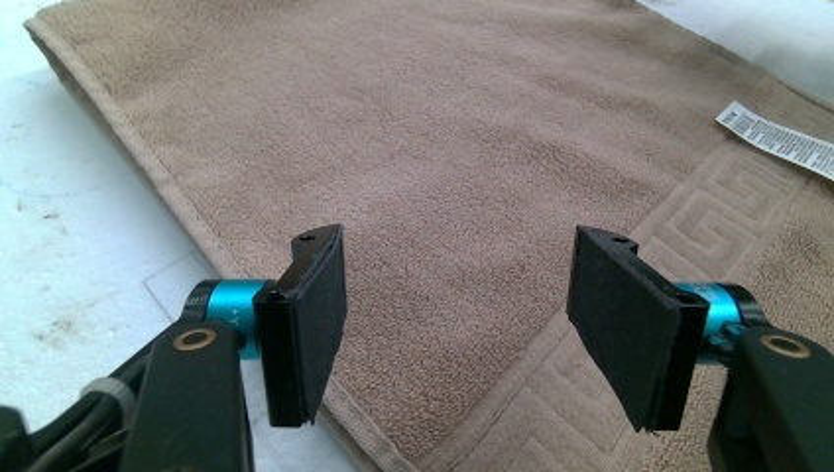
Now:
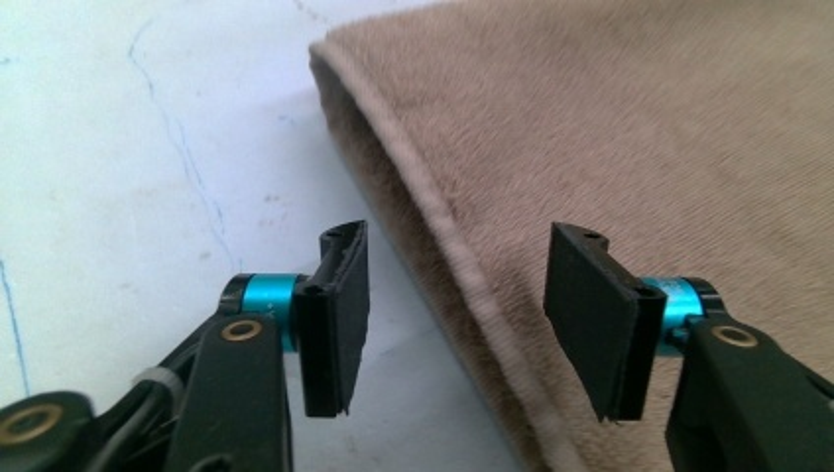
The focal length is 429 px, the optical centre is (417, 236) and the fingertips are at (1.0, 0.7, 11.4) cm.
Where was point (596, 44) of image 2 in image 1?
[253, 6]
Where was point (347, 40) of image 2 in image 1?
[54, 21]
